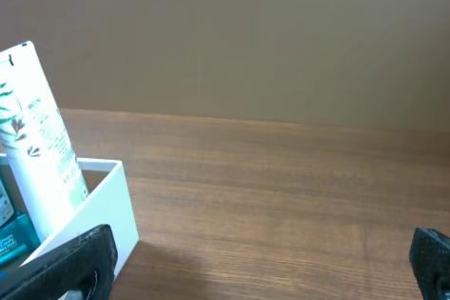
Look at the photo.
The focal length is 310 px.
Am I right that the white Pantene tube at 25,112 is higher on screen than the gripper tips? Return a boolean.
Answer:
true
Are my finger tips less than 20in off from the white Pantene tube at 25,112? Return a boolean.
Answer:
true
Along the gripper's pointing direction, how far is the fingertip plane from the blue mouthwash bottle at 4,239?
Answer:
~14.2cm
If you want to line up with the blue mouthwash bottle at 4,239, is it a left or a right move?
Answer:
left
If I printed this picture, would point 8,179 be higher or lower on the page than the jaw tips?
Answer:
higher
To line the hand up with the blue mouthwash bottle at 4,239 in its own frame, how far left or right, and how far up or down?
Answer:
24.9cm to the left / 14.1cm down
